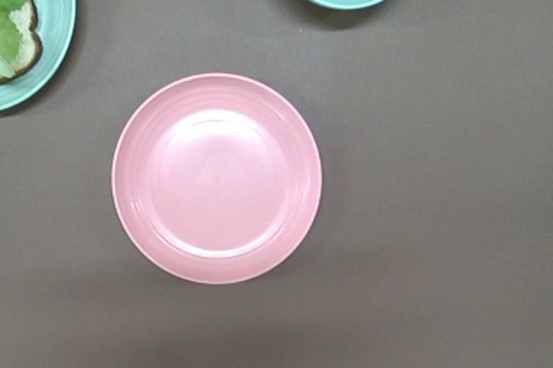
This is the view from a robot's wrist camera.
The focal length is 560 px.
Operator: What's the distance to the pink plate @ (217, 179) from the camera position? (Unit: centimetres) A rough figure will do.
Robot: 55 cm
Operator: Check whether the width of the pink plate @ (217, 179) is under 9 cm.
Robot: no
